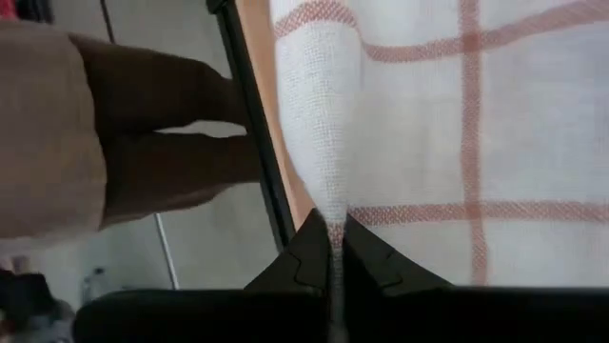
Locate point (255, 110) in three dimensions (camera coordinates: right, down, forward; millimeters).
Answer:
(-30, -41, 198)

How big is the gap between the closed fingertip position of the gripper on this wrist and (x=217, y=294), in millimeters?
78

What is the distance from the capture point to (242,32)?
0.638 ft

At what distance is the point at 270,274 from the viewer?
0.061m

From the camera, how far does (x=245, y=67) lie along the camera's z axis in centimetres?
19.7

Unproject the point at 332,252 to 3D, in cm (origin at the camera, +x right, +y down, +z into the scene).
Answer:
(0.8, 2.1, 8.3)

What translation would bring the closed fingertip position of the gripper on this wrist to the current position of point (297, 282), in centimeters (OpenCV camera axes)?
(-1.2, 0.2, -5.1)

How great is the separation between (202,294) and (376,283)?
3.7 cm

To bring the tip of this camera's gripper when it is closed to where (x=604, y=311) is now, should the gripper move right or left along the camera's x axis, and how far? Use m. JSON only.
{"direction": "right", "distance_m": 0.023}

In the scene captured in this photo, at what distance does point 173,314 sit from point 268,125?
166 millimetres

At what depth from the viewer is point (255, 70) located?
0.628ft

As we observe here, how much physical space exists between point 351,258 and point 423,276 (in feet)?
0.060

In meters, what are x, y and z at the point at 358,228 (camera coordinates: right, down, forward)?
(0.016, 0.016, 0.087)

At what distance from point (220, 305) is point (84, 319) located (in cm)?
1.5

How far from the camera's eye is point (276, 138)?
19.1 cm

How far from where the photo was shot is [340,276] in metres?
0.083

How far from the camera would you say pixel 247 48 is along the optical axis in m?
0.193

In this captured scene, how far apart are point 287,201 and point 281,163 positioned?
2.5 centimetres

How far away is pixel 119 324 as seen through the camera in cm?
3.4

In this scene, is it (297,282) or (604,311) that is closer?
(604,311)

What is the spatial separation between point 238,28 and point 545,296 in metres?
0.206

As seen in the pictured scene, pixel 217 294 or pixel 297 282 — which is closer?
pixel 217 294

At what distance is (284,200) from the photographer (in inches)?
7.78
